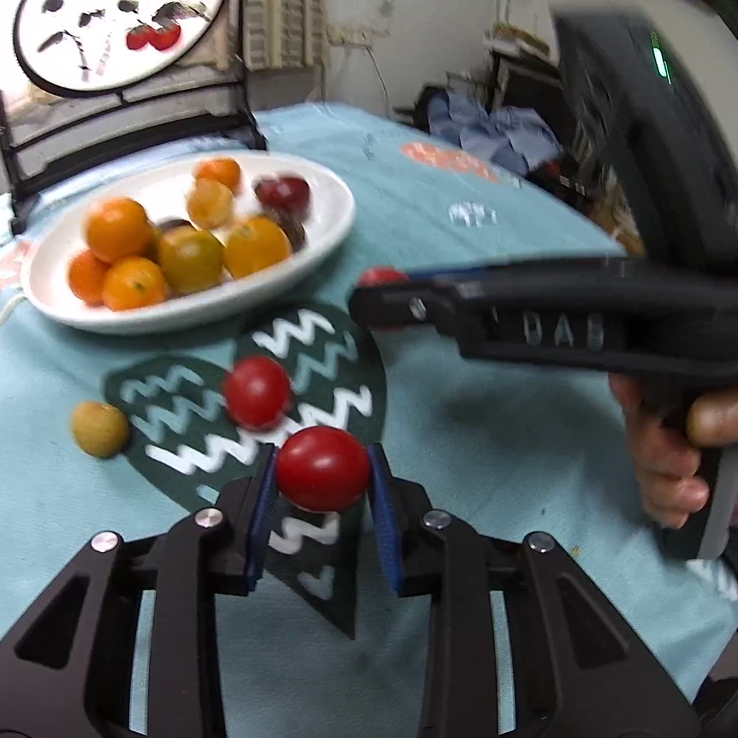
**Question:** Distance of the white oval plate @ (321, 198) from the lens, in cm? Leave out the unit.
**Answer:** 26.6

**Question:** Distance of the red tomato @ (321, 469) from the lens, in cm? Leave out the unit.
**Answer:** 10.1

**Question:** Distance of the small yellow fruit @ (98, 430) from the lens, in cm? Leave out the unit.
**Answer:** 12.9

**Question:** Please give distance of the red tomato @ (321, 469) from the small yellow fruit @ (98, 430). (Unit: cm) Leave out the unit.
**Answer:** 10.1

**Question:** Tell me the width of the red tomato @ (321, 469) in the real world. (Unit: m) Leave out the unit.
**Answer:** 0.030

